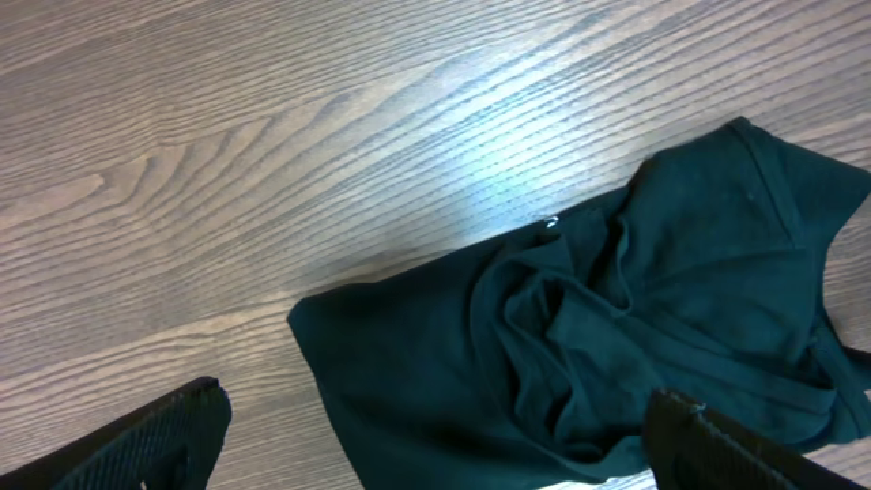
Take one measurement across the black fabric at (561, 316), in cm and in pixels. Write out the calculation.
Actual span ≈ 31.8 cm
Edges: (305, 355), (820, 277)
Span in the image = sqrt((820 - 305)^2 + (355 - 277)^2) = 521 px
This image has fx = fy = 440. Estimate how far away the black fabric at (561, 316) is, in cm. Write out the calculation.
Distance from the camera = focal length * actual span / span in the image = 440 * 31.8 / 521 = 26.9 cm
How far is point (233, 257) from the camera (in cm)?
31.5
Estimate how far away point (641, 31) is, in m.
0.298
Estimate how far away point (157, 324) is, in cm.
31.9
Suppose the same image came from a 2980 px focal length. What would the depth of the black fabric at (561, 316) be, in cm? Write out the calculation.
Distance from the camera = focal length * actual span / span in the image = 2980 * 31.8 / 521 = 181.9 cm
